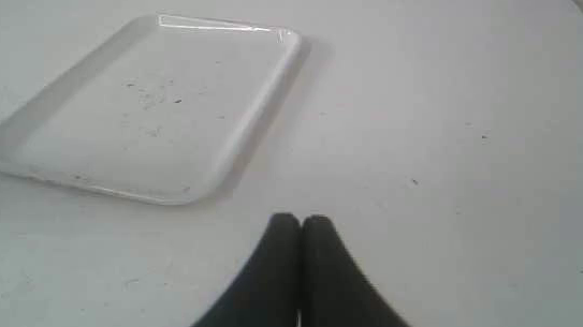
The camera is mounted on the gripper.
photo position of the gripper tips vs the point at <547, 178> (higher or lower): Lower.
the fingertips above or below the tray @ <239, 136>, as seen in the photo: Below.
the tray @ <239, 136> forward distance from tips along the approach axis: 11.0 inches.
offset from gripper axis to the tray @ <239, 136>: 1.7 inches to the left; 3.4 inches down.
